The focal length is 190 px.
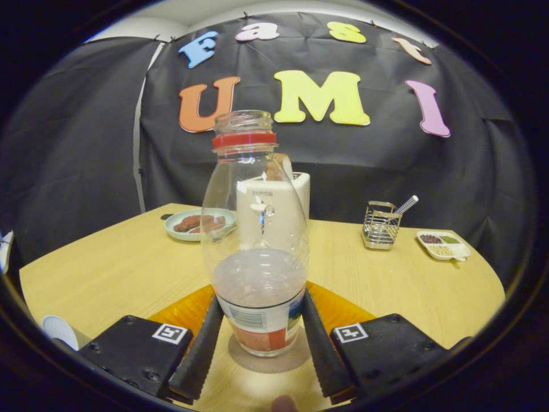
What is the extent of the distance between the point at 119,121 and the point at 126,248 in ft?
2.813

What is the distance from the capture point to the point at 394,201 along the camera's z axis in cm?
54.4

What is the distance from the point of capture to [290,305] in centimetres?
9.7

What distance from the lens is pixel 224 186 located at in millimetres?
85

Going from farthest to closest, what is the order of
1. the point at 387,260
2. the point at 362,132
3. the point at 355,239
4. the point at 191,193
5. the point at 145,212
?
the point at 145,212 > the point at 191,193 > the point at 362,132 > the point at 355,239 > the point at 387,260

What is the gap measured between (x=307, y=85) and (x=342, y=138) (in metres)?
0.278

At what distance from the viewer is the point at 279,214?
0.285 feet

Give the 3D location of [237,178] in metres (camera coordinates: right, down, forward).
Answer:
(-0.017, -0.015, 0.085)

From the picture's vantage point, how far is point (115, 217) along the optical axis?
2.352ft

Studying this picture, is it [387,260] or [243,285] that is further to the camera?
[387,260]

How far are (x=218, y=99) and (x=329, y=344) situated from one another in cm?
90.1

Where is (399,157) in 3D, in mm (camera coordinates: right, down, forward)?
(421, -189, 508)

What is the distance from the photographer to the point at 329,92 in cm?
53.8

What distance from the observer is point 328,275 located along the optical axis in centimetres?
27.5

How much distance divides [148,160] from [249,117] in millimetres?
1024

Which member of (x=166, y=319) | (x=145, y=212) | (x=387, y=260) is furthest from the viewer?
(x=145, y=212)

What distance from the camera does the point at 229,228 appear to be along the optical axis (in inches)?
3.32

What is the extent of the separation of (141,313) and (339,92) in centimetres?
84.7

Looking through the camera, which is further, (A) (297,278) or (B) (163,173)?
(B) (163,173)

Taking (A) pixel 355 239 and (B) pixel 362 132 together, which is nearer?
(A) pixel 355 239

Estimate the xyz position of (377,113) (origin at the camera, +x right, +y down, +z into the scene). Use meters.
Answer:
(0.364, -0.371, 0.501)

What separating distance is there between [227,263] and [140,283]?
0.913 ft

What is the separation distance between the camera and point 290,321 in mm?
104
